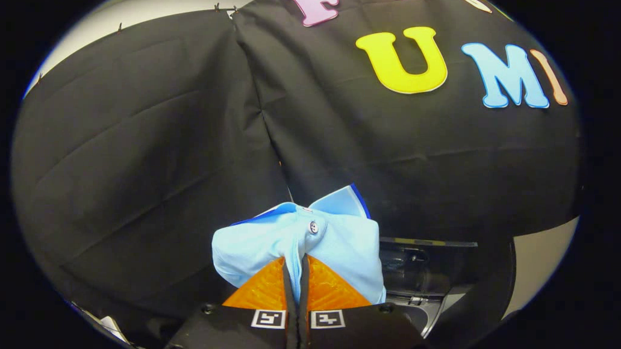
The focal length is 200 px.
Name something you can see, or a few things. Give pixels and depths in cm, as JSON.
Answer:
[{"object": "booth wall", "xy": [150, 165], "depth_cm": 47.4}]

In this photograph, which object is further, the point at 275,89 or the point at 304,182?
the point at 304,182

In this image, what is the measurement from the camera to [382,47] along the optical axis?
0.57 meters

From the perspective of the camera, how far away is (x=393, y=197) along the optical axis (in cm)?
80.2

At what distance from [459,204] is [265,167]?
0.85 meters

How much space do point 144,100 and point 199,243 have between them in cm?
61.6

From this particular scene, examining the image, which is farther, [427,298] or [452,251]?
[427,298]

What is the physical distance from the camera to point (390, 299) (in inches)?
13.65

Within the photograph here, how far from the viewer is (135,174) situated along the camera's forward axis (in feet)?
1.42

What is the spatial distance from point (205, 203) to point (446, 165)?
36.47 inches

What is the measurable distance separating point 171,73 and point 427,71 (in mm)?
943

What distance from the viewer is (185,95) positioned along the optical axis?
1.814 ft

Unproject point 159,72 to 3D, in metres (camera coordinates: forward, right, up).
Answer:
(0.455, -0.532, 0.430)

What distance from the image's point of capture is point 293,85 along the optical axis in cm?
73.6

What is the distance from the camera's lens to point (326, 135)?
79.9cm

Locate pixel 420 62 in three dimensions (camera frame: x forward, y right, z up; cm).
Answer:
(53.5, 41.6, 48.3)

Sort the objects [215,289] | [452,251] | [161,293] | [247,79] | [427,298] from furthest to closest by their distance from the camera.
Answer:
[247,79]
[215,289]
[161,293]
[427,298]
[452,251]

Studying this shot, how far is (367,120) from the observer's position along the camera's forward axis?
0.72 m
